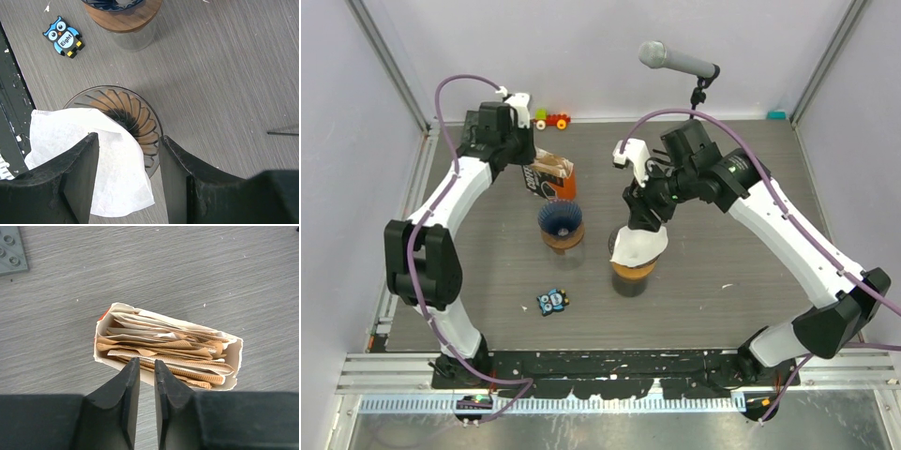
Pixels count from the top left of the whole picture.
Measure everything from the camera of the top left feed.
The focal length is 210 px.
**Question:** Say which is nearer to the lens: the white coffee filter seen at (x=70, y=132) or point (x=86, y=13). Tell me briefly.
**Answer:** That's the white coffee filter seen at (x=70, y=132).

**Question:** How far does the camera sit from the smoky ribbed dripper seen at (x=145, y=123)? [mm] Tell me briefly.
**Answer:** Looks like 208 millimeters.

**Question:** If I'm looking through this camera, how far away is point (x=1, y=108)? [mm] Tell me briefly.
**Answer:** Somewhere near 398 millimeters.

